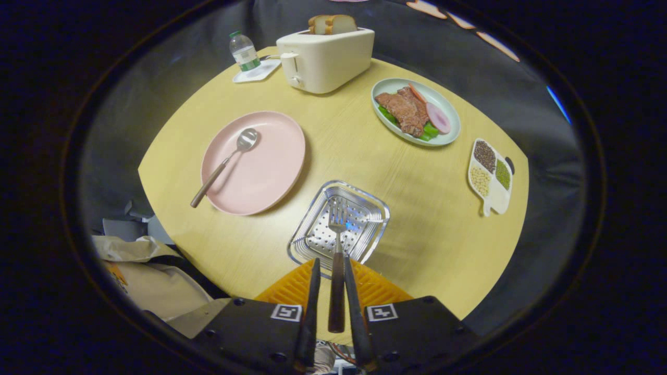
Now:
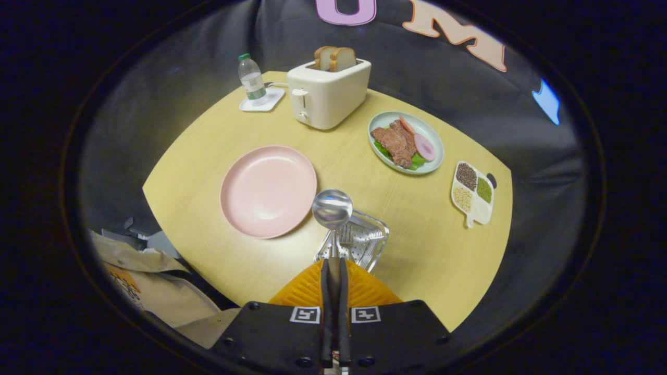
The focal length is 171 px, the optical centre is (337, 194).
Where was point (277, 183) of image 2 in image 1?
[263, 152]
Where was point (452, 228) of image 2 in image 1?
[466, 213]
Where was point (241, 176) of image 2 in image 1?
[225, 147]
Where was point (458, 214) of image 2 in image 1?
[475, 198]
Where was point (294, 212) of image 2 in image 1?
[279, 183]
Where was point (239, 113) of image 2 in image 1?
[232, 85]
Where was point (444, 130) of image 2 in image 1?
[459, 104]
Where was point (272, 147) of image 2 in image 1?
[260, 113]
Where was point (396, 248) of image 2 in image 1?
[400, 232]
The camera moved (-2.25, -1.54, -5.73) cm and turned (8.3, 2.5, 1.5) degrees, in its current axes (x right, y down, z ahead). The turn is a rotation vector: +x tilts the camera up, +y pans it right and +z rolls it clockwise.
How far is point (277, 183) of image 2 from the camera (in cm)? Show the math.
In image 1: (263, 152)
Lens distortion: too large to triangulate
Estimated depth ≈ 33.6 cm
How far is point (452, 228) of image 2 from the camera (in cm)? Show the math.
In image 1: (466, 213)
Lens distortion: too large to triangulate
Estimated depth ≈ 31.0 cm
